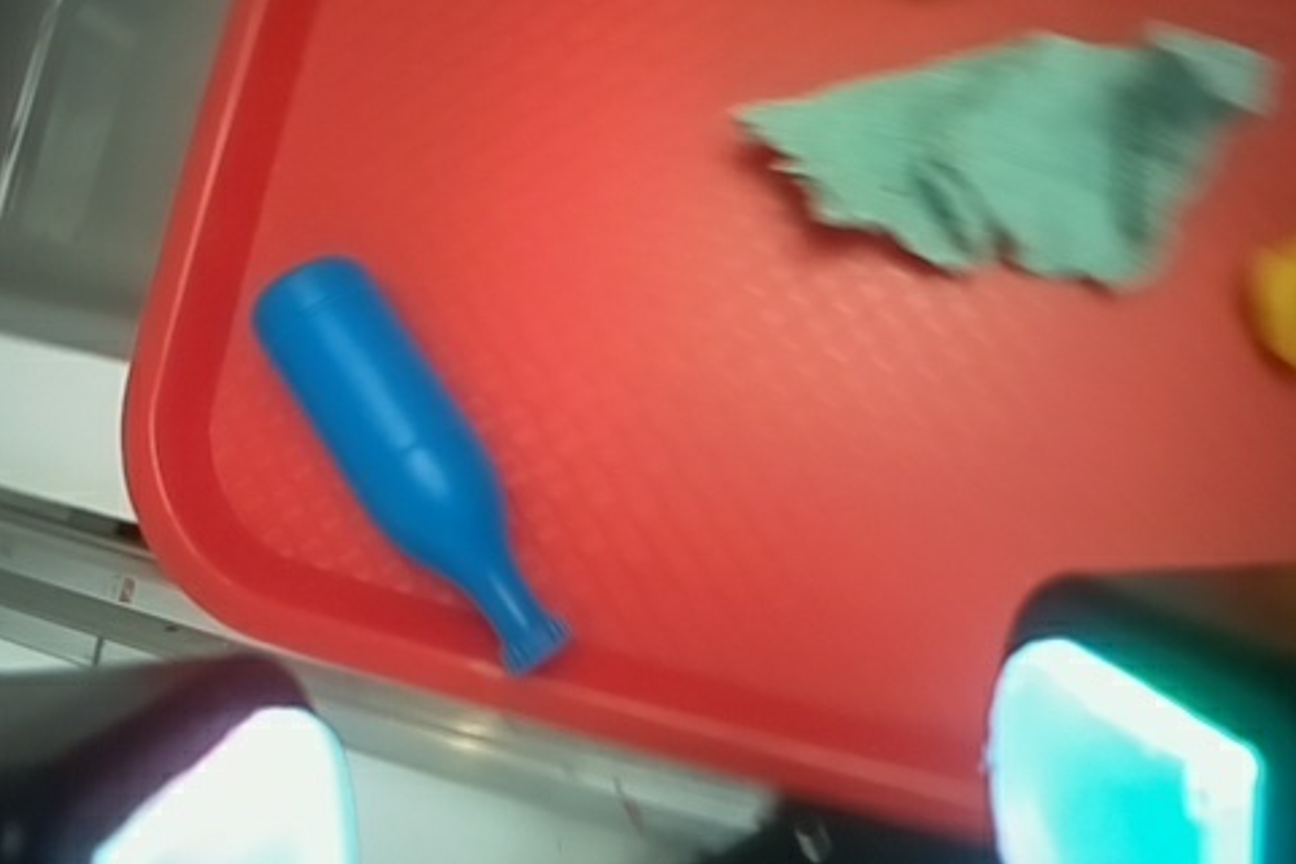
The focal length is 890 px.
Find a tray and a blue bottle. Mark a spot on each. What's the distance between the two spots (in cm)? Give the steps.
Tray: at (797, 457), depth ~ 22.5 cm
Blue bottle: at (409, 452), depth ~ 20.8 cm
Gap across the image ~ 9.3 cm
Depth gap = 22.5 - 20.8 = 1.7 cm
Distance = sqrt(gap across the image**2 + depth gap**2) = sqrt(9.3**2 + 1.7**2) = 9.5 cm
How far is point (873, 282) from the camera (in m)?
0.227
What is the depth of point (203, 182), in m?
0.230
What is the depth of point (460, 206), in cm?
23.9
